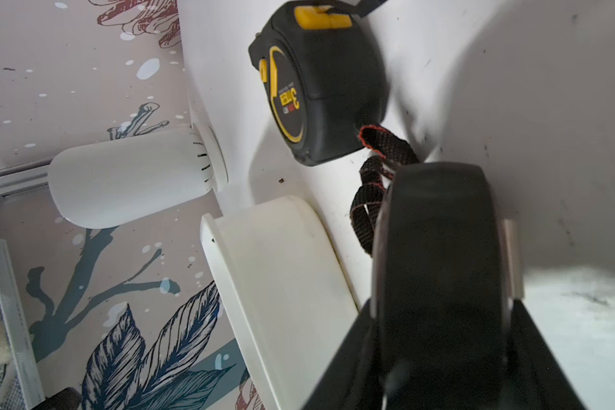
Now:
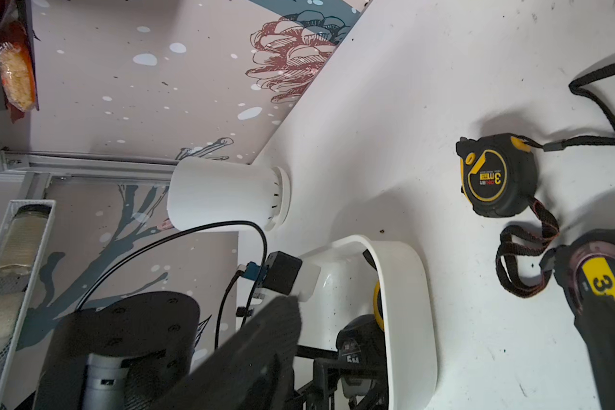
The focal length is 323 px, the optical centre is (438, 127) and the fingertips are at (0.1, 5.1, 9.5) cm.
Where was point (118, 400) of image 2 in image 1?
out of view
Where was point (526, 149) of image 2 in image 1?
[336, 24]
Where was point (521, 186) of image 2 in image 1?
[336, 103]
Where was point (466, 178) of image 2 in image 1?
[272, 107]
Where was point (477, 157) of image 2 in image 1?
[269, 66]
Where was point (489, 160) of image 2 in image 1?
[279, 66]
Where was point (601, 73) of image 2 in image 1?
out of view
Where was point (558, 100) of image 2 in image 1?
out of view
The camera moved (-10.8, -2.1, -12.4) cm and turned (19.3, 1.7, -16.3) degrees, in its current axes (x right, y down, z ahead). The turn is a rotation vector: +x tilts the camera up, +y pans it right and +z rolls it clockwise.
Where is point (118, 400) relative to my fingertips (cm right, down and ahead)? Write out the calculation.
Same point in image 1: out of view, so can't triangulate
Depth by eye ≈ 18.6 cm
Right of the camera ≈ -18.5 cm
Down from the camera ≈ 14.7 cm
Offset = (right, down, depth) − fingertips = (-18.5, 14.7, 18.6) − (0.1, 5.1, 9.5) = (-18.6, 9.6, 9.1) cm
Between the fingers? no
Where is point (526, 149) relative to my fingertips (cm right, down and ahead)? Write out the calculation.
Same point in image 1: (336, 24)
Lens distortion: small
Corrected for the turn = (336, 24) rotated by (-19.3, -1.7, 16.3) degrees = (348, 110)
Shift in x = 348 − 526 = -178 px
Pixels from centre = 348 − 438 = -90 px
Depth = (focal length × move right − pixels from centre × move ahead) ÷ shift = (323 × (-10.8) − (-90) × (-12.4)) ÷ (-178) = (-3488.4 − 1116) ÷ (-178) = -4604.4 ÷ (-178) = 25.9 cm
Right of the camera = (x − centre x) × depth ÷ focal length = (526 − 438) × 25.9 ÷ 323 = 7.1 cm
Down from the camera = (y − centre y) × depth ÷ focal length = (149 − 127) × 25.9 ÷ 323 = 1.8 cm
Offset = (right, down, depth) − fingertips = (7.1, 1.8, 25.9) − (0.1, 5.1, 9.5) = (7.0, -3.3, 16.4) cm
Between the fingers? no
